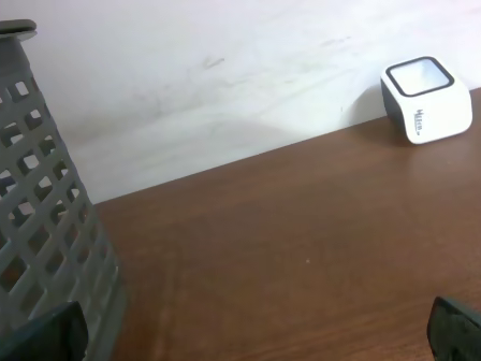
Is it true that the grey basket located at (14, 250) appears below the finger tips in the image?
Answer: No.
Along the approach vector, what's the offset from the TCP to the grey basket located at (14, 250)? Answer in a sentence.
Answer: The forward offset of the grey basket located at (14, 250) from the gripper's fingertips along the gripper's pointing direction is 11.6 cm.
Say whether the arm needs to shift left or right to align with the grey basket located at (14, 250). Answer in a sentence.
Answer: To bring the tool in line with the grey basket located at (14, 250), nudge it left.
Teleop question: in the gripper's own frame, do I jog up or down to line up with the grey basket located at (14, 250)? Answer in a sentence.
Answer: In the tool frame, pointing straight at the grey basket located at (14, 250) requires the gripper to move down.
